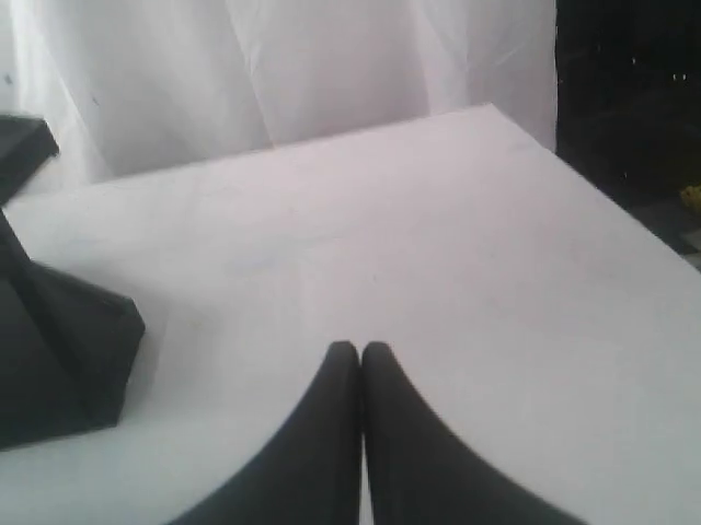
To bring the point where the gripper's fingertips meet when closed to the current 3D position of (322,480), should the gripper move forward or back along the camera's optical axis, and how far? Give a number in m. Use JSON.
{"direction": "back", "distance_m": 0.053}

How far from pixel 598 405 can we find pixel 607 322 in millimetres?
71

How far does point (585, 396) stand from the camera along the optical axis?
12.16 inches

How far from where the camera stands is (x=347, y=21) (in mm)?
710

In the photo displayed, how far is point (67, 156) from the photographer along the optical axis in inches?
30.80

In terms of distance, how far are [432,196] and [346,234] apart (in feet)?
0.329

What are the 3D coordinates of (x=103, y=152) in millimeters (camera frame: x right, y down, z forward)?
(-352, -126, 780)

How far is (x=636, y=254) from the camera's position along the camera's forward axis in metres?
0.410

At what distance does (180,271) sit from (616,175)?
1.547 m

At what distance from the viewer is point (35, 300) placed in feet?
1.026

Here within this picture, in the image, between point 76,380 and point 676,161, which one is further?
point 676,161

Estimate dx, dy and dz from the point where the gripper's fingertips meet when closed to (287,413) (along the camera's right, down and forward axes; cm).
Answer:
(-3.9, 7.3, 21.3)

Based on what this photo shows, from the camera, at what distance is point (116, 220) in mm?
615

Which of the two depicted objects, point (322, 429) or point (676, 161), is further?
point (676, 161)

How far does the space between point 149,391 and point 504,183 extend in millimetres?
371

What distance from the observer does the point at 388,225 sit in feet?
1.652

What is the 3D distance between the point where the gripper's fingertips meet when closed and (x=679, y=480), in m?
0.224

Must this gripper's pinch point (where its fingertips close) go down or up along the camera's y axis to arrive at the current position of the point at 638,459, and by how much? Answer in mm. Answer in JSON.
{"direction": "down", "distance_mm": 76}

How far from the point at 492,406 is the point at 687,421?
0.323 ft

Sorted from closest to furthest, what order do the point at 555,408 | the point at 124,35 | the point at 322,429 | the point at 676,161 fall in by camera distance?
1. the point at 322,429
2. the point at 555,408
3. the point at 124,35
4. the point at 676,161

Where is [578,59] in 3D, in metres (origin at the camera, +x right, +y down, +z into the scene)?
(0.766, -0.605, 1.817)

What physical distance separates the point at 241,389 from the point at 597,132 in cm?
176.0

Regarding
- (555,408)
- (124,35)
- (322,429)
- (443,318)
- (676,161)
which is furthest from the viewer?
(676,161)

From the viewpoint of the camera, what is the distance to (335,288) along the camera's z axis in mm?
435

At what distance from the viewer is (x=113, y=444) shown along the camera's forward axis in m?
0.338

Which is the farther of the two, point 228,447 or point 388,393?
point 228,447

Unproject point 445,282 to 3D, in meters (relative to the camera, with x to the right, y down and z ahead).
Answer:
(0.074, 0.033, 0.417)
